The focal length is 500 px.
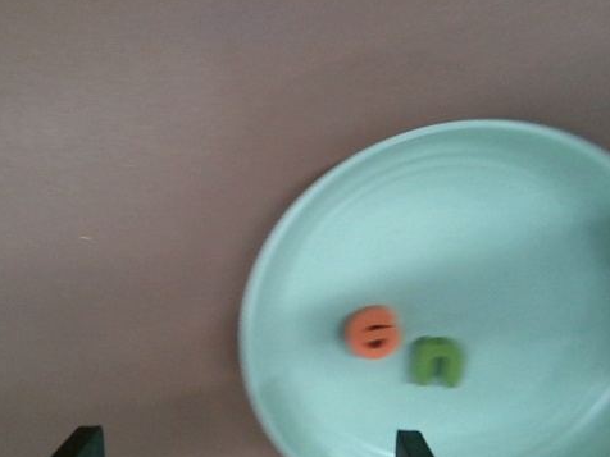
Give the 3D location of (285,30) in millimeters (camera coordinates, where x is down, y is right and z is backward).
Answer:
(-86, -9, -221)

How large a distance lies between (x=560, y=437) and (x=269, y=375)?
151mm

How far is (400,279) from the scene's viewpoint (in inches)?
9.41

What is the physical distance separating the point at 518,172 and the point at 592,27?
0.068 meters

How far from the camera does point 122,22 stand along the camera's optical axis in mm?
221

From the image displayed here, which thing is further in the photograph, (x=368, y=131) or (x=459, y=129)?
(x=368, y=131)

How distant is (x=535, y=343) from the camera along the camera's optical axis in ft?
0.803

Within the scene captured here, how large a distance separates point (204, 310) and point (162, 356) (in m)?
0.035

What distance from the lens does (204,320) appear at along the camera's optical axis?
9.82 inches

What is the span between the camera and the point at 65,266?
24.4 cm

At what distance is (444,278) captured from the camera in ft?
0.783

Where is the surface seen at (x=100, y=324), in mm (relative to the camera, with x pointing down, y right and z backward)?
(50, -106, -251)

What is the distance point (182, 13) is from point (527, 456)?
0.272 m

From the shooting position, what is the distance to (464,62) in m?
0.223

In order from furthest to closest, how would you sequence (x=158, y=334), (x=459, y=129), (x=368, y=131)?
(x=158, y=334) → (x=368, y=131) → (x=459, y=129)

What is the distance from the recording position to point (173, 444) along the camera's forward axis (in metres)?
0.265

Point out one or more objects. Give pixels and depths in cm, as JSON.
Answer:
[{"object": "green plate", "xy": [540, 208], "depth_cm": 22.8}]

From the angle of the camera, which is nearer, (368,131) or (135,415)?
(368,131)
